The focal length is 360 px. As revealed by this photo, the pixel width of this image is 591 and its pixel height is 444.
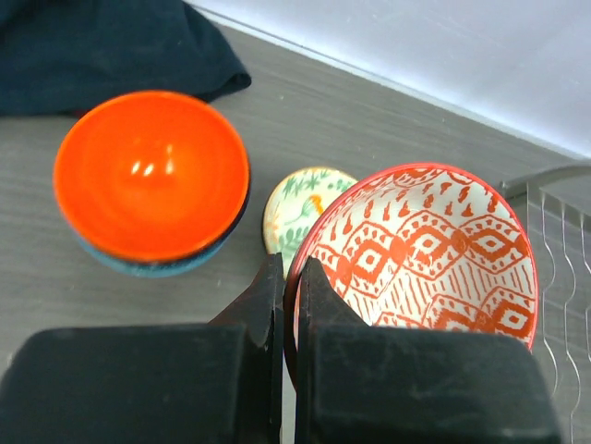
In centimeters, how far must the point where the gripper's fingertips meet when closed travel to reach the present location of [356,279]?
4.8

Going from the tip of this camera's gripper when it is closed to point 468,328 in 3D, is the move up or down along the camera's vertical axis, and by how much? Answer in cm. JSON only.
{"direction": "down", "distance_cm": 3.4}

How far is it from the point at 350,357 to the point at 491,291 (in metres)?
0.16

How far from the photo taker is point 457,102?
537 mm

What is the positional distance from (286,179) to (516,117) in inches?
17.94

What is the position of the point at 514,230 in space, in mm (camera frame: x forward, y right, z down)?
(155, 95, 3)

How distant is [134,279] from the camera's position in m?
0.30

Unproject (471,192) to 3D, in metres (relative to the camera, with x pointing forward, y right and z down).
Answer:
(0.154, 0.075, -0.013)

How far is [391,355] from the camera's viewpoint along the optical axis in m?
0.03

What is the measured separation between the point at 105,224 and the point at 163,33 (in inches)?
8.29

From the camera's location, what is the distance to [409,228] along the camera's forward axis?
0.592ft

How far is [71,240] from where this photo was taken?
0.966ft

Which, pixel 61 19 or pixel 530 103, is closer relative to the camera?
pixel 61 19

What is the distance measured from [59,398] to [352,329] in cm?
2.6

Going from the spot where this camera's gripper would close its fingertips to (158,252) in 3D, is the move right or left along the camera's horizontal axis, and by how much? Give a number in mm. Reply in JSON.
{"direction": "left", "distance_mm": 78}

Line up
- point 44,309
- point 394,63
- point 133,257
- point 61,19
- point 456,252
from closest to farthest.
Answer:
point 456,252
point 133,257
point 44,309
point 61,19
point 394,63

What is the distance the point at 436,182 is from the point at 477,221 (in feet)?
0.10

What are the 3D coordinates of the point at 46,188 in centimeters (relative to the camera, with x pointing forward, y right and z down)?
(29.8, -20.7, -2.9)

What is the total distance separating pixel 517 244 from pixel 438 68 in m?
0.40

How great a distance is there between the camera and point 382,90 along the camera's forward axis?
18.72 inches

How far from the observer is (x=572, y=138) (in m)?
0.60

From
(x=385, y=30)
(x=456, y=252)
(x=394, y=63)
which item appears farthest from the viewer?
(x=394, y=63)

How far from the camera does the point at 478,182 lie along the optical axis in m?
0.15

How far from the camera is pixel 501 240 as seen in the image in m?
0.16

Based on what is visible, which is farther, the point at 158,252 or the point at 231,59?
the point at 231,59

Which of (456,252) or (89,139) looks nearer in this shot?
(456,252)

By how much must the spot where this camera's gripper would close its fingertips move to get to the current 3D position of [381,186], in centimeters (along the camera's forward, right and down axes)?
(0.1, 3.8, -3.2)
